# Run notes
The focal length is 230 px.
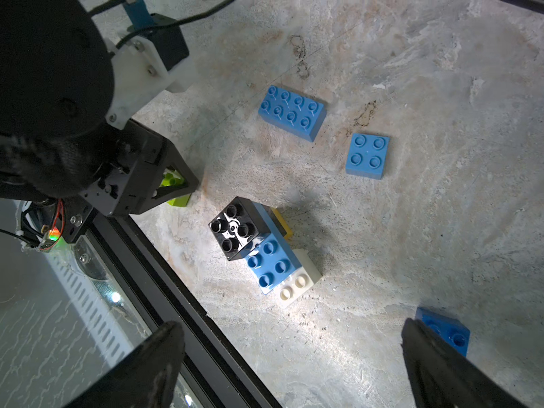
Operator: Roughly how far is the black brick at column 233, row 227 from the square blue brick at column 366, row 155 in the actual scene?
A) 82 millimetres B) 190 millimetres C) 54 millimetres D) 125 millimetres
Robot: D
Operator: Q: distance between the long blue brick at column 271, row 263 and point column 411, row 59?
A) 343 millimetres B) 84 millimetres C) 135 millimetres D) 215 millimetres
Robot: D
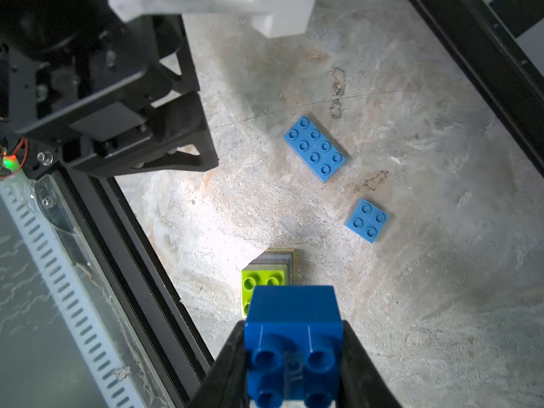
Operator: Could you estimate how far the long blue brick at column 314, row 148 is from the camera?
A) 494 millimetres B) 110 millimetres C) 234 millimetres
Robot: C
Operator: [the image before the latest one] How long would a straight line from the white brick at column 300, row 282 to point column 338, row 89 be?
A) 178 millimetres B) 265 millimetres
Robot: A
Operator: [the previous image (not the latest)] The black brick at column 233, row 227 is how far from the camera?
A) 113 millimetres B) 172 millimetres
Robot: B
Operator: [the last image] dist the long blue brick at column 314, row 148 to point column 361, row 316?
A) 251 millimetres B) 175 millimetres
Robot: B
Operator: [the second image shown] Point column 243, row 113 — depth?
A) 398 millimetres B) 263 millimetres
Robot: B
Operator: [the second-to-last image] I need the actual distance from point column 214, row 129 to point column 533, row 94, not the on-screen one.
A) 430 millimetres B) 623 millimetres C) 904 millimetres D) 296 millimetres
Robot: D
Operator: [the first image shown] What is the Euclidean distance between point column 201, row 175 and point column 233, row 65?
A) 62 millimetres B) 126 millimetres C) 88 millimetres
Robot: B
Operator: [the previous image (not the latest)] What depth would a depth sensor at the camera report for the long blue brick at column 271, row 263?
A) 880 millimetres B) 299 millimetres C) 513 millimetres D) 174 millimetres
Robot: D
